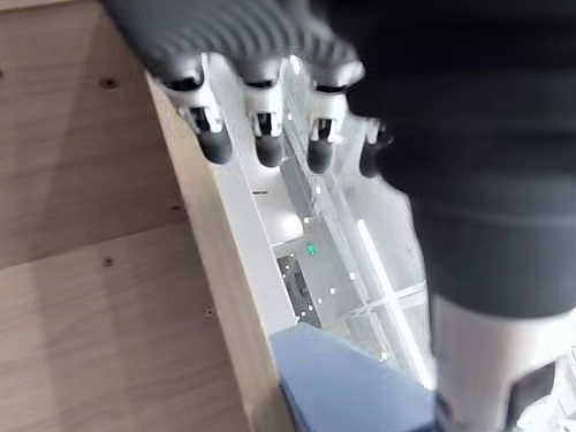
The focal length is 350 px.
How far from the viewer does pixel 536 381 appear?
0.06 metres

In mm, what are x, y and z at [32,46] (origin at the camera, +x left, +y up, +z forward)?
(130, 87, 200)

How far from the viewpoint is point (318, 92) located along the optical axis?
0.496 feet

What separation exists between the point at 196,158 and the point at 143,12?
0.233ft

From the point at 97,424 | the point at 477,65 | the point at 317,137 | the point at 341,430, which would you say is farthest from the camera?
the point at 97,424

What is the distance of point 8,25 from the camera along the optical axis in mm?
188

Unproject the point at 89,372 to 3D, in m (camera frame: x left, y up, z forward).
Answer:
(0.225, -0.179, 0.412)

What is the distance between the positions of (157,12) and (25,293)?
47.1cm

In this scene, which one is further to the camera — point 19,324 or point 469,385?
point 19,324

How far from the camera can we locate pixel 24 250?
1.340ft

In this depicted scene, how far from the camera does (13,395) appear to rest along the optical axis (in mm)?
399

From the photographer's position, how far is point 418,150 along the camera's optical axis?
0.180 feet

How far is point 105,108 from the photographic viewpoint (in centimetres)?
25.2

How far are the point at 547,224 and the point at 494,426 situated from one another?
0.145 feet

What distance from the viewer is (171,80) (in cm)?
11.2

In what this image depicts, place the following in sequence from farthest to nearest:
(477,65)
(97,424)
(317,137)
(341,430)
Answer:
(97,424) → (317,137) → (341,430) → (477,65)

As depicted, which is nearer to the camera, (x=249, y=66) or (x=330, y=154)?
(x=249, y=66)

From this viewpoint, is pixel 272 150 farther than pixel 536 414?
Yes

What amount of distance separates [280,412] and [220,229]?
66 mm

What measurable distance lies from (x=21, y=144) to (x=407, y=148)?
289mm

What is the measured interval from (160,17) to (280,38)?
0.078 feet

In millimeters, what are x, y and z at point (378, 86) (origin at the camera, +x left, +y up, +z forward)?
(-14, 20, 56)

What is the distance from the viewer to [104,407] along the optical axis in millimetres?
402
